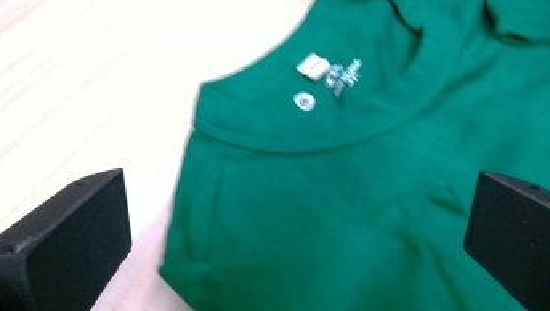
- distance from camera to the point at (12, 274) (centimetres): 5.1
- z offset the point at (244, 2) from the point at (291, 202) (centimetres): 6.9
- the point at (424, 247) depth estimate (centimetres): 13.4
- the point at (315, 305) depth (from camera) (centimetres): 12.7
